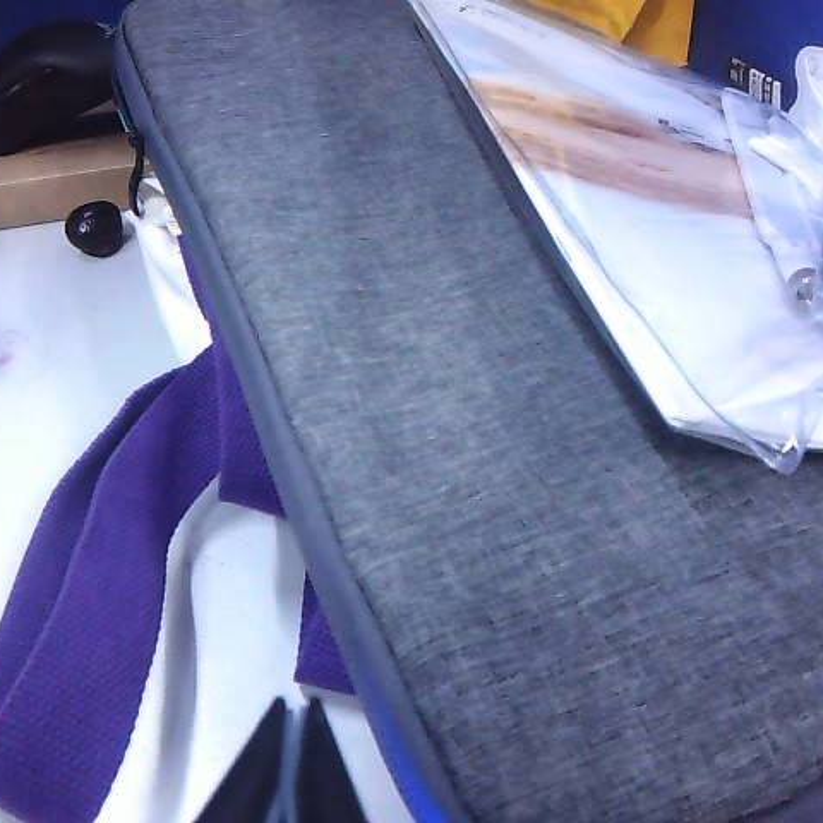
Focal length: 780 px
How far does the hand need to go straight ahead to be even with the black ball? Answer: Approximately 33.6 centimeters.
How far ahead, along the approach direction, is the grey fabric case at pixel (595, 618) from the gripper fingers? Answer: Approximately 4.1 centimeters.
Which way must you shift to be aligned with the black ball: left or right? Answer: Left.
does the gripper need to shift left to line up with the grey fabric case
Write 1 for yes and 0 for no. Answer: 0
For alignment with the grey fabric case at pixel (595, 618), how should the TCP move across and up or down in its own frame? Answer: 5.0 centimeters right and 2.6 centimeters down.
